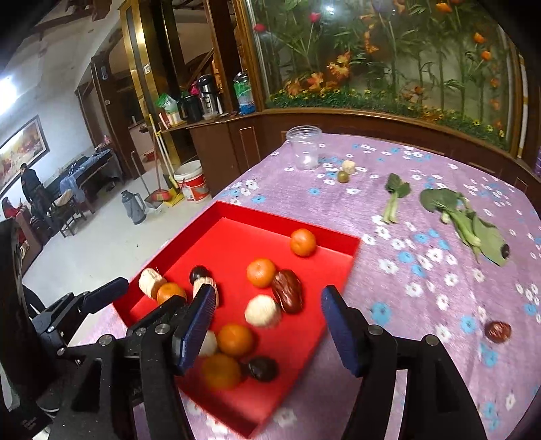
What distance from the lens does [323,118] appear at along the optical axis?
109.5 cm

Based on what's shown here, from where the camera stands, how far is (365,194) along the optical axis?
339 mm

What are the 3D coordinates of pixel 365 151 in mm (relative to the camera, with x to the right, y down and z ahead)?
(262, -220, 483)

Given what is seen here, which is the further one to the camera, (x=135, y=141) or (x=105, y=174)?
(x=135, y=141)

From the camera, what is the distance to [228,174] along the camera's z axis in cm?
159.5

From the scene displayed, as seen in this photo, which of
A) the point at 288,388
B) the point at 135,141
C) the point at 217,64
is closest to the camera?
the point at 288,388

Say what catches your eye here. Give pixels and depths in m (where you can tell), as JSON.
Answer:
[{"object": "pale chunk", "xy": [349, 166], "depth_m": 0.390}, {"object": "red tray", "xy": [338, 237], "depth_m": 0.241}, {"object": "date", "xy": [497, 332]}, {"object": "clear plastic jar", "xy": [303, 147]}]

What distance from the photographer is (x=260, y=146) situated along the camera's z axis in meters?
1.441

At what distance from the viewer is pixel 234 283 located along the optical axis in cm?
24.8

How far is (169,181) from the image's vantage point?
2040 mm

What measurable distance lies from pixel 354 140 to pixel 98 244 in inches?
98.35

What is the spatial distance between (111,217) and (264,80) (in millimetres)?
2407

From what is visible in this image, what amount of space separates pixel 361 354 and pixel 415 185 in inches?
16.19

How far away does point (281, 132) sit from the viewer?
130.2 cm

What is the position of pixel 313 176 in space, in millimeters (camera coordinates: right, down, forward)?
(97, -119, 414)

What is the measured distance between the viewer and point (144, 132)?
3.503 metres

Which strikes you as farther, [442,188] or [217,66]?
[217,66]

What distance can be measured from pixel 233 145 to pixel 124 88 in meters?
4.249
